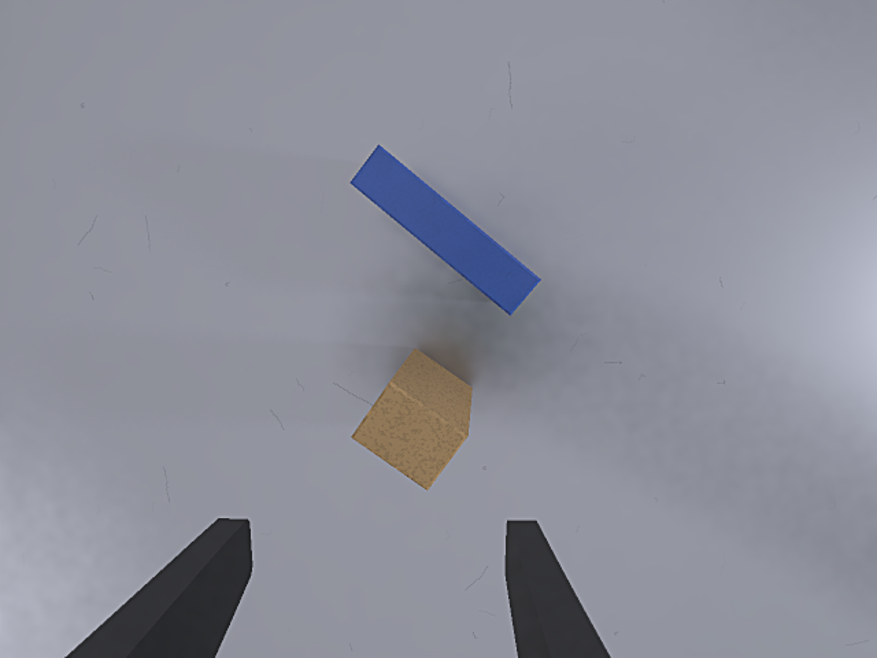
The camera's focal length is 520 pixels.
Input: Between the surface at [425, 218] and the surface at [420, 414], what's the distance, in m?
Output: Around 0.064 m.
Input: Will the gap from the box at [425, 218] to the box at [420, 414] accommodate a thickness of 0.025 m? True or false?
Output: True.
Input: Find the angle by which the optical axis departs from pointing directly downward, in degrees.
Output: Around 9 deg.
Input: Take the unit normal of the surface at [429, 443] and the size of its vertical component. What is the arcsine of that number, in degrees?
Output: Around 90 deg.
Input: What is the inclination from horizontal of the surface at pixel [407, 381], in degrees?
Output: Around 90 deg.
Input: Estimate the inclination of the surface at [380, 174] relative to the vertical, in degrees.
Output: Around 90 deg.
